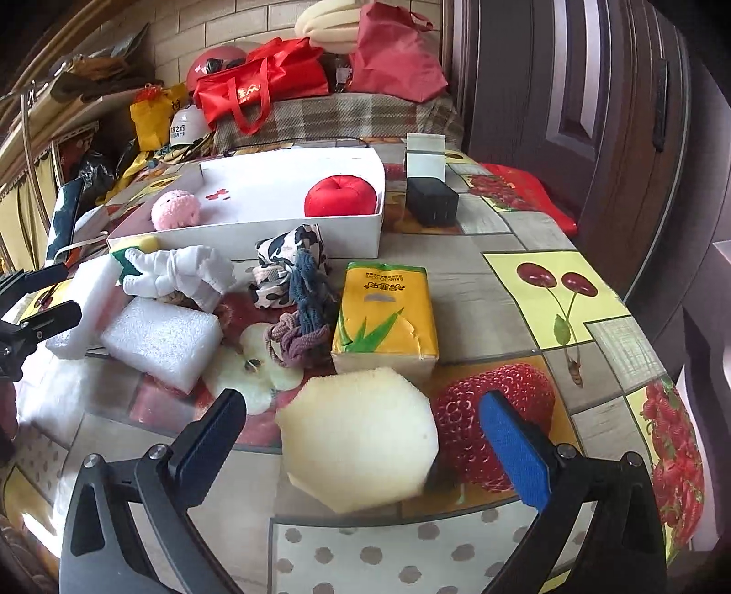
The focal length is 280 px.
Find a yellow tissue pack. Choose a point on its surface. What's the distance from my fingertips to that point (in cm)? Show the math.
Where the fingertips would meet: pixel (364, 387), depth ≈ 12.9 cm
Yellow tissue pack: pixel (387, 326), depth ≈ 13.7 cm
Ahead = object depth − fingertip depth = 13.7 − 12.9 = 0.8 cm
Right of the fingertips ≈ 1.1 cm
Down from the fingertips ≈ -2.8 cm
Distance = √(ahead² + right² + down²) = √(0.8² + 1.1² + (-2.8)²) = 3.1 cm
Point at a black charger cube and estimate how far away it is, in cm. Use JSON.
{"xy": [432, 203], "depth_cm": 25.9}
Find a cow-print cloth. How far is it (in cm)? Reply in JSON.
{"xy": [278, 252], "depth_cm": 17.7}
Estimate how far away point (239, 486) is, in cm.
10.3
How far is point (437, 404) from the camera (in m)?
0.14
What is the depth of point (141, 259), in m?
0.14
